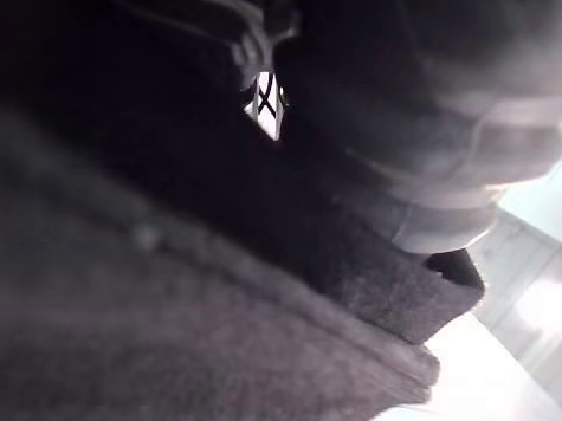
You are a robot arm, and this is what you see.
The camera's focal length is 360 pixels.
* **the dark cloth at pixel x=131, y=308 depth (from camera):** 5.1 centimetres.
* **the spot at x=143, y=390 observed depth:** 5.1 centimetres.
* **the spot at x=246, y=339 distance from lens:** 5.8 centimetres.
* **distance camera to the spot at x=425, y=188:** 6.1 centimetres.
